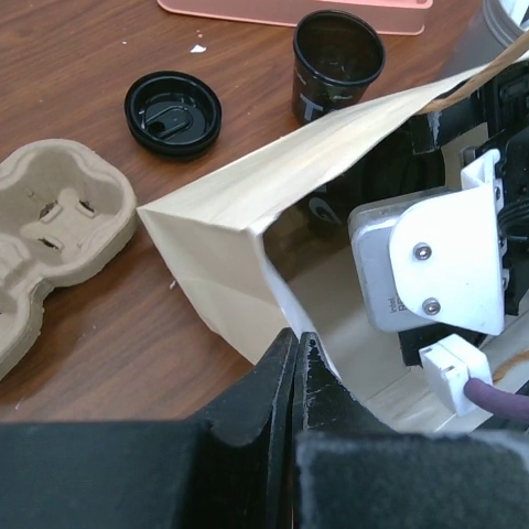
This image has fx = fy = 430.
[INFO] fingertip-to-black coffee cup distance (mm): 388
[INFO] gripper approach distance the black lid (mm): 323
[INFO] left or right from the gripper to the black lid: left
